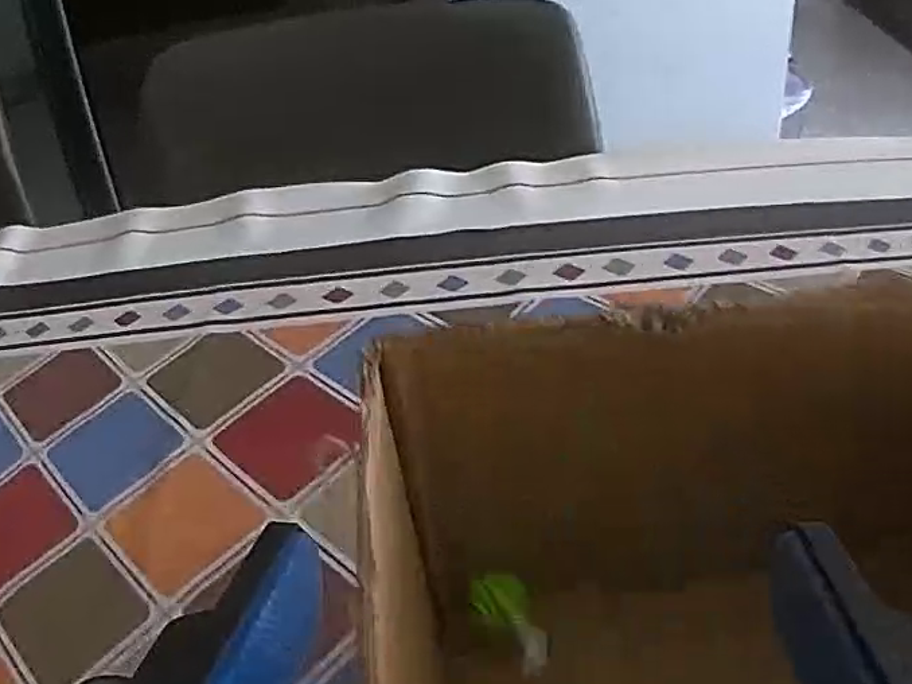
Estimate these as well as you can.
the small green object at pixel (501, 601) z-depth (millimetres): 301
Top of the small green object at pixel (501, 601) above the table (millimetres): 33
